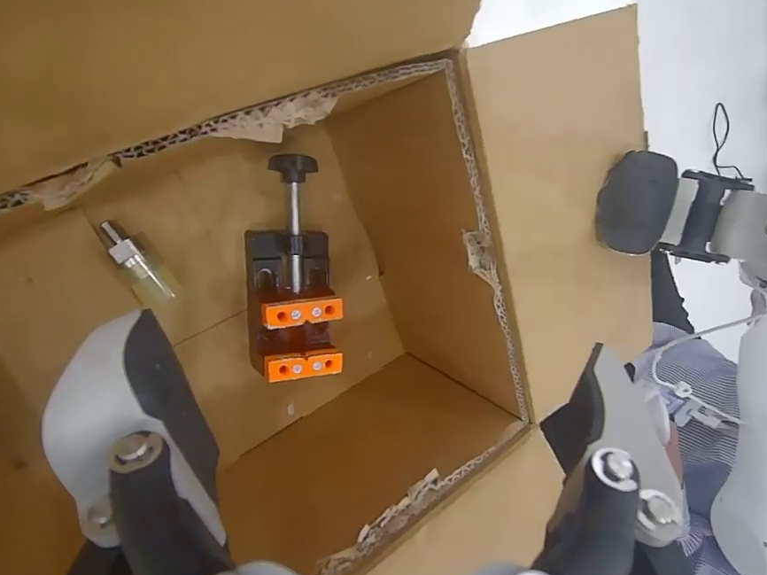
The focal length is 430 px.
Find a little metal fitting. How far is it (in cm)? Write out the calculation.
Location: (135, 267)
Endpoints: (103, 221), (167, 302)
Apparent size = sqrt((167 - 103)^2 + (302 - 221)^2) = 103 px
Physical size: about 6.3 cm
Distance from the camera = focal length * physical size / apparent size = 430 * 6.3 / 103 = 26.3 cm
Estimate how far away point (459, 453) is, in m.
0.29
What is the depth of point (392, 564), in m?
0.24
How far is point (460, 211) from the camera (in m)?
0.24
